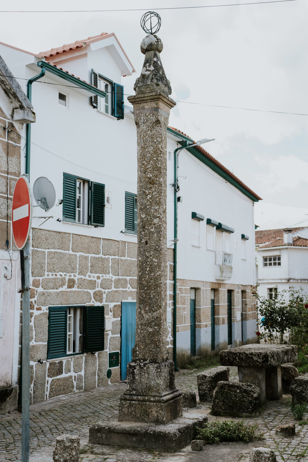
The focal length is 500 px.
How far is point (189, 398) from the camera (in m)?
8.500
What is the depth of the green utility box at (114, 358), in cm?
1177.3
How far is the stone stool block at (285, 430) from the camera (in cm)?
624.6
